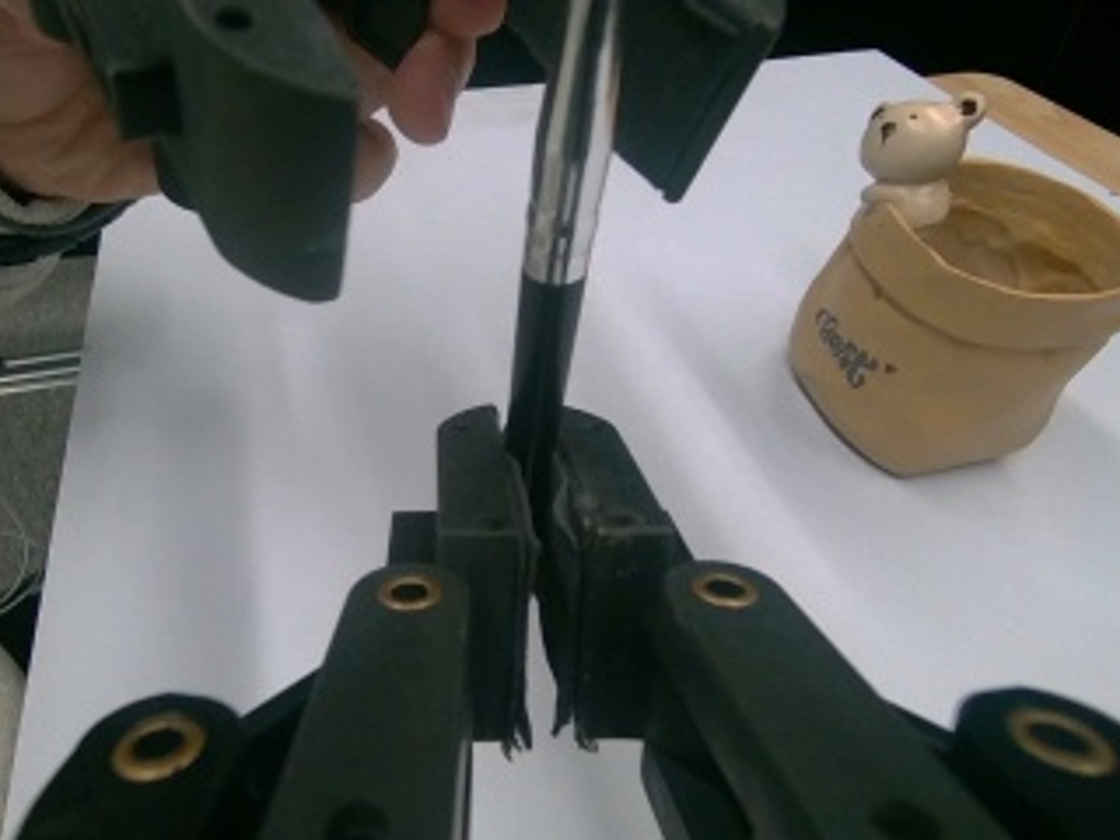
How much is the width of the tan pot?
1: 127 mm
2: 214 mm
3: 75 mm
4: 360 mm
3
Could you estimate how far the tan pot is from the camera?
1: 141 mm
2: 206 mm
2
